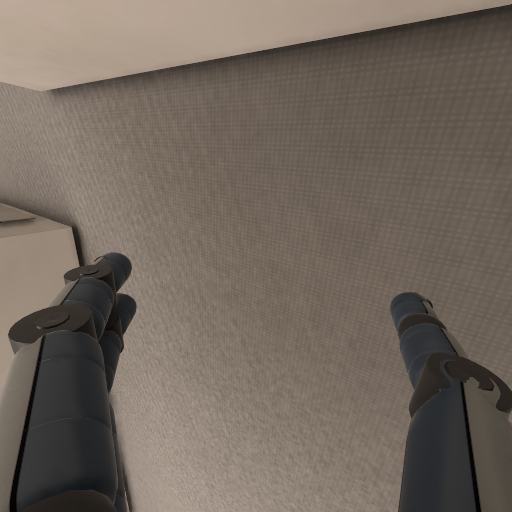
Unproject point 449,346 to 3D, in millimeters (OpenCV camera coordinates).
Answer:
(66, 31, 82)

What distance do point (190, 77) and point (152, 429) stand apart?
4.087 feet

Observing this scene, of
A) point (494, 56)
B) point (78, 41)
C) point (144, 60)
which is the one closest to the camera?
point (494, 56)

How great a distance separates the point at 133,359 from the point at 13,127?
100.0cm

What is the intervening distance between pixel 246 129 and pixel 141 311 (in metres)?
0.660

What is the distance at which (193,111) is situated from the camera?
0.488 metres

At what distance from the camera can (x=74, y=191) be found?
2.676ft

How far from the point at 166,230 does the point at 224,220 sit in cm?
19.6

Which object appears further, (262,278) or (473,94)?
(262,278)

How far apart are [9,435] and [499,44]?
0.460 metres

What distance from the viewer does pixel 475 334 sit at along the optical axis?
345mm

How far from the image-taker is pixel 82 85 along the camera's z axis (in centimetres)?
64.5

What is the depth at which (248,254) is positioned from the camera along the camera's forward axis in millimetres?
513

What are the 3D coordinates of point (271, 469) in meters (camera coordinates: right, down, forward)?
(0.043, 0.595, 0.672)

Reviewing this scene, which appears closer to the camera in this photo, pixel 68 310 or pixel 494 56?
pixel 68 310

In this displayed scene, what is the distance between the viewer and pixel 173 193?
57.9cm

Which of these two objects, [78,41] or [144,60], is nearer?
[78,41]

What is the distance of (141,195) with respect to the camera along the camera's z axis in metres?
0.642

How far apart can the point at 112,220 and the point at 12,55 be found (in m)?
0.395

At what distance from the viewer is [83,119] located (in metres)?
0.683

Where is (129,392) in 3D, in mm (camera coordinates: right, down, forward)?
(-542, 585, 1033)

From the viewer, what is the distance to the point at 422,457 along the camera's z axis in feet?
0.171

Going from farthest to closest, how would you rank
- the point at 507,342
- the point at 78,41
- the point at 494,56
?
the point at 78,41 → the point at 507,342 → the point at 494,56
